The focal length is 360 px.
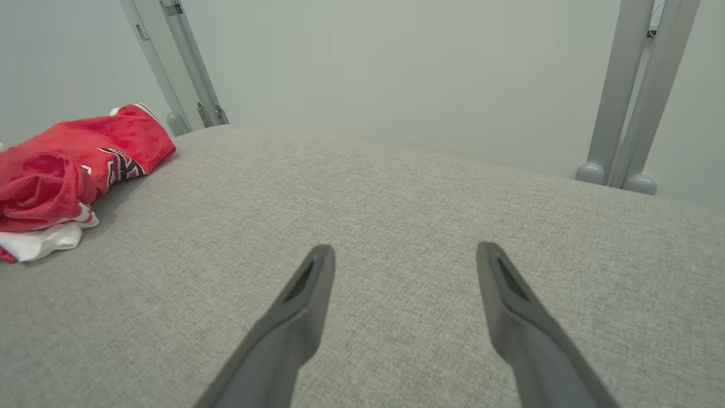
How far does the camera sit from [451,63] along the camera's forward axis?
0.583 meters

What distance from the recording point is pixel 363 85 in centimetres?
71.9

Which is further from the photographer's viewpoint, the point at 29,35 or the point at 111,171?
the point at 29,35

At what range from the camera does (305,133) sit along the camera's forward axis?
1.456 ft

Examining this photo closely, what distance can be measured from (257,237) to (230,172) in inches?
5.13

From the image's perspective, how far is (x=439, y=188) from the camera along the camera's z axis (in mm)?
278

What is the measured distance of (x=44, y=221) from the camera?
0.938 feet

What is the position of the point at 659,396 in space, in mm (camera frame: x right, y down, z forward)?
(114, 74, 123)

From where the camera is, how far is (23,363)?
7.84 inches

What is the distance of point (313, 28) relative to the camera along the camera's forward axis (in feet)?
2.387

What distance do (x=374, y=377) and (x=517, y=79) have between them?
513 mm

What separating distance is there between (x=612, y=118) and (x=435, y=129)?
0.285 metres

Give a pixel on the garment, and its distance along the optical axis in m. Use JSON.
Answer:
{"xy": [43, 176], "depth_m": 0.280}

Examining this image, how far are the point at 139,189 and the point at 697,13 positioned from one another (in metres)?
0.614

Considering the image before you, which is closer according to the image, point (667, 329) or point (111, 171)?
point (667, 329)

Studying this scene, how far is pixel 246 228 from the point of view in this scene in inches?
10.46

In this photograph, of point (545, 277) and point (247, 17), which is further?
point (247, 17)

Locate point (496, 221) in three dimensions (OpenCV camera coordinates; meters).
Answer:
(0.089, 0.012, 0.232)
